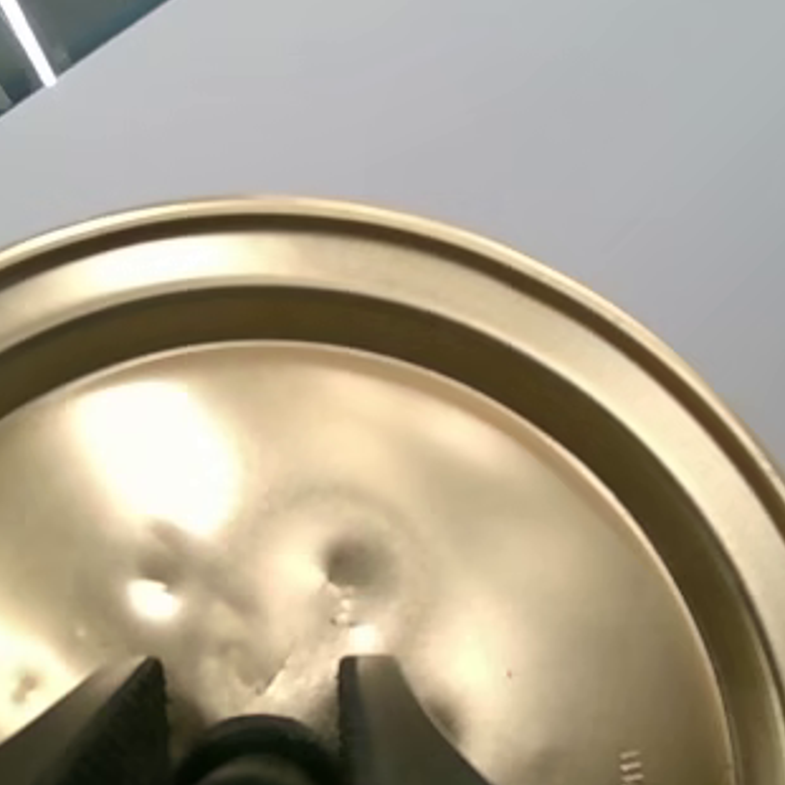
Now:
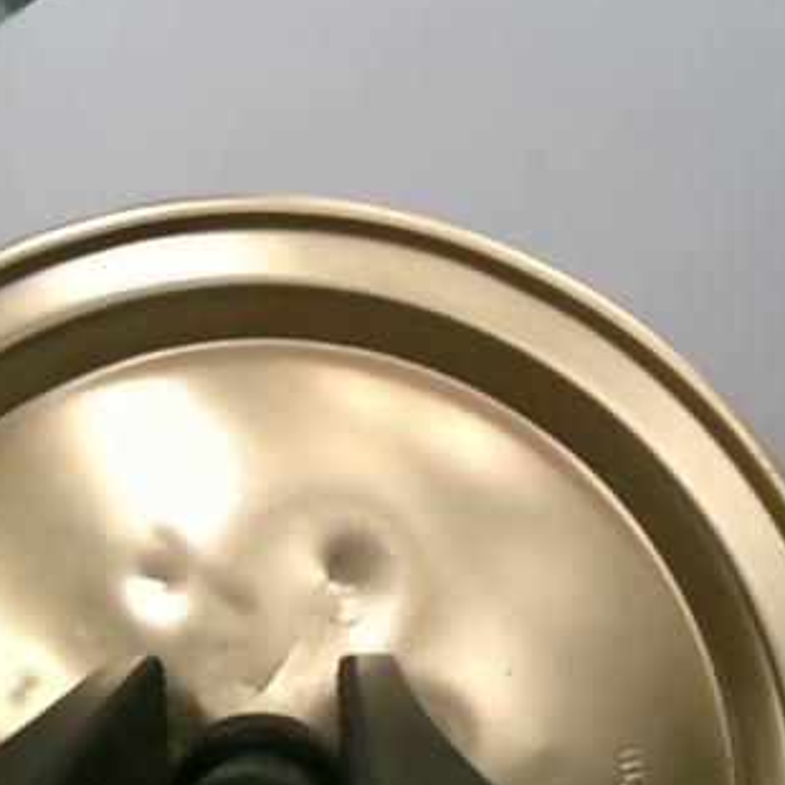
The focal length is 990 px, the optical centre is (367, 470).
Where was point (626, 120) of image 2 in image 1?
[598, 189]
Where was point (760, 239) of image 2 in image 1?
[732, 298]
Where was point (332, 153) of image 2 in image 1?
hidden
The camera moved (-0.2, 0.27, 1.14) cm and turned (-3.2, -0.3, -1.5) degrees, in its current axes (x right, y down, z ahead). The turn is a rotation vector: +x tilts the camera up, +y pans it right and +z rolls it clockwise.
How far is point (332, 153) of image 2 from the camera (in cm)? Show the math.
Match in image 1: hidden, so can't triangulate
Depth ≈ 41.5 cm
